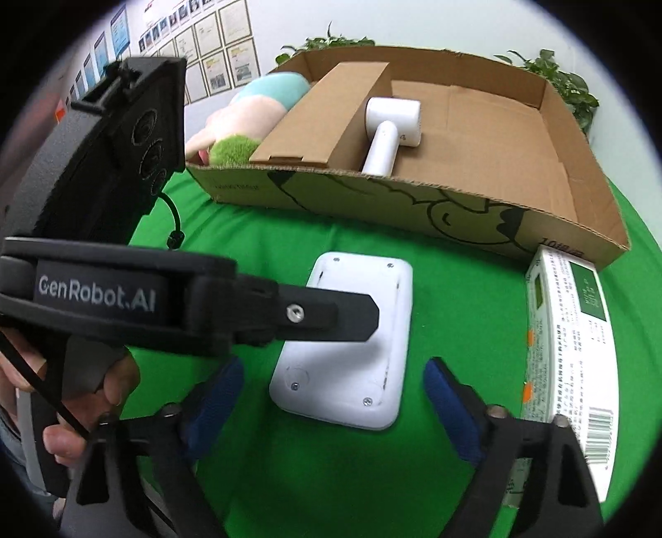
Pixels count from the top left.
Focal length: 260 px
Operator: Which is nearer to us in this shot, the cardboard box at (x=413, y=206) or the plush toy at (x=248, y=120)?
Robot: The cardboard box.
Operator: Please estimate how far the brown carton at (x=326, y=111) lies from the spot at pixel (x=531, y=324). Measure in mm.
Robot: Approx. 259 millimetres.
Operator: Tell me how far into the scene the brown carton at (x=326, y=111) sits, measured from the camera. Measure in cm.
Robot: Approx. 21.2 centimetres.
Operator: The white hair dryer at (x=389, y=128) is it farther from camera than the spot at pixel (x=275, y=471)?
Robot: Yes.
